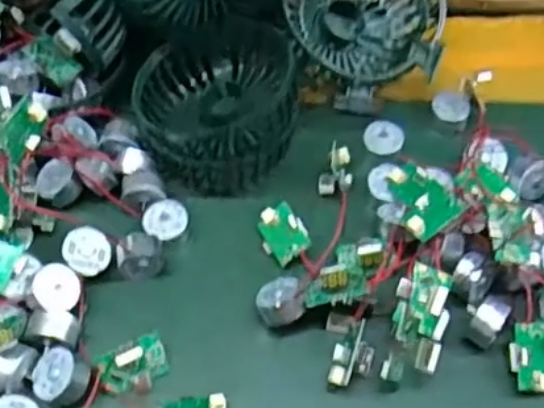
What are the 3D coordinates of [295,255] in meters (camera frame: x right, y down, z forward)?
(0.012, 0.027, 0.384)

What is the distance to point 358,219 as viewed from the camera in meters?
0.422

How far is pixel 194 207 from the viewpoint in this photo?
414mm

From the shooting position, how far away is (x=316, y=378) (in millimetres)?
358

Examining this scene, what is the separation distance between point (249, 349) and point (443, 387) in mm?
96

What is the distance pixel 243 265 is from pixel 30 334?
109 millimetres

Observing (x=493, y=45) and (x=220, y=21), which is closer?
(x=220, y=21)

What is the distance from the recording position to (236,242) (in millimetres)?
402

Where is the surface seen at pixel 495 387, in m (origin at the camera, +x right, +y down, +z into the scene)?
(0.107, 0.087, 0.354)

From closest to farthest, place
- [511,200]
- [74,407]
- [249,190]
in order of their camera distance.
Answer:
[74,407] < [511,200] < [249,190]

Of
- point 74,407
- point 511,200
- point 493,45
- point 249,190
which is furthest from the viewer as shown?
point 493,45

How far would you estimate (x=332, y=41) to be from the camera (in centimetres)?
44.1

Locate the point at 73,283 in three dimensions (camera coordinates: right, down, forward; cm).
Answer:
(-9.8, 3.9, 37.3)

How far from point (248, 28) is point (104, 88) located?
0.090 meters

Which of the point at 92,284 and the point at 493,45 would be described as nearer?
the point at 92,284

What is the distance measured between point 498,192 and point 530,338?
76mm

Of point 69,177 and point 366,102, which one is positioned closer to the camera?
point 69,177

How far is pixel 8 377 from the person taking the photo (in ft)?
1.116

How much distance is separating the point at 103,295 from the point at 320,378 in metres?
0.117

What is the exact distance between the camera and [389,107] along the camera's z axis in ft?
1.520

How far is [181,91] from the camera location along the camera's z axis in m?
0.441

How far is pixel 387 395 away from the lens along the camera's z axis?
355mm

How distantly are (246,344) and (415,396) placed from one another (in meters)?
0.085
